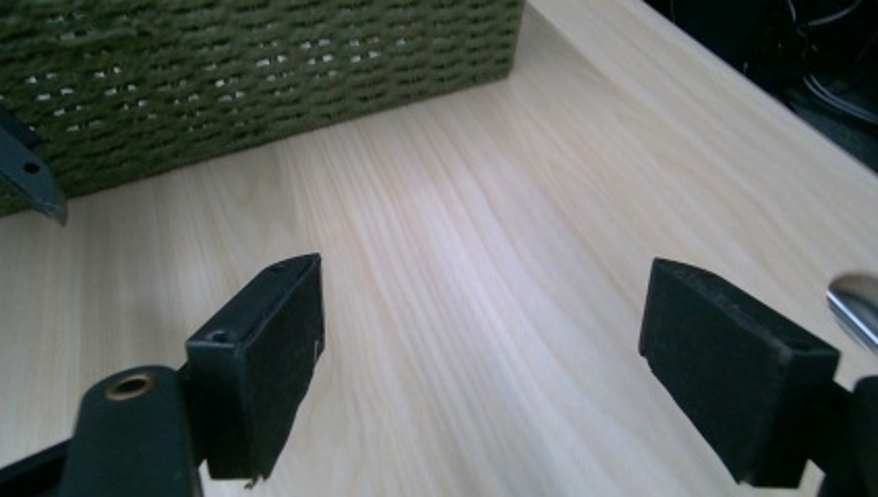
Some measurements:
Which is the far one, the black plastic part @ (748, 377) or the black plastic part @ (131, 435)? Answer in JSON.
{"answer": "black plastic part @ (748, 377)"}
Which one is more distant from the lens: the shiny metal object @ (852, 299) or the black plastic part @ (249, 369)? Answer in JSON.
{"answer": "shiny metal object"}
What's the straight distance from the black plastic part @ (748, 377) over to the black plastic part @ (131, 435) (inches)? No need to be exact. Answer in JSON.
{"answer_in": 4}
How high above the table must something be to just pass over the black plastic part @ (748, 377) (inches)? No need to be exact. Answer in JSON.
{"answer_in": 5}
